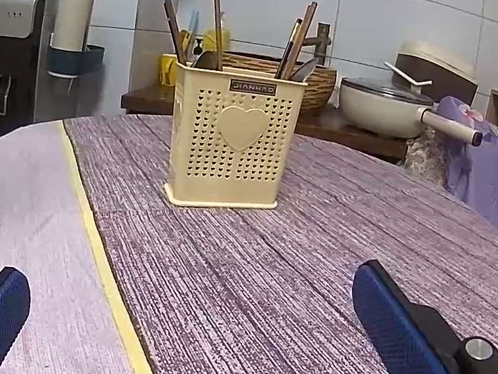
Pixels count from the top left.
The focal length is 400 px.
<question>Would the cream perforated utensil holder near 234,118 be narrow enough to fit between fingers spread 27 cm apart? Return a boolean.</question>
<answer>True</answer>
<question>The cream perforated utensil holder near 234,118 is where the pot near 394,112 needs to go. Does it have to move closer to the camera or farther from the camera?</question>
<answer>Closer</answer>
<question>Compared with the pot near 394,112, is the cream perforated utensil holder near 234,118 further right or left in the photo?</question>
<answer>Left</answer>
